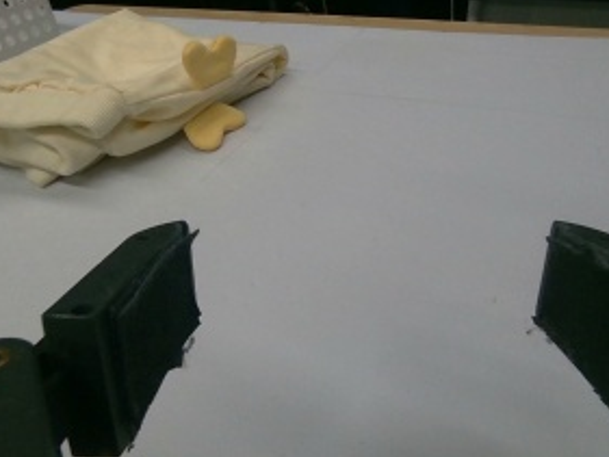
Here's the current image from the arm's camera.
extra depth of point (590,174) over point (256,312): 1.8 inches
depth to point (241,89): 13.4 inches
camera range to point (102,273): 3.0 inches
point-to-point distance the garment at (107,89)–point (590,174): 10.6 inches
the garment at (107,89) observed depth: 10.7 inches
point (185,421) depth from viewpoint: 6.3 inches
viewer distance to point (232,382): 6.7 inches
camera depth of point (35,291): 8.7 inches
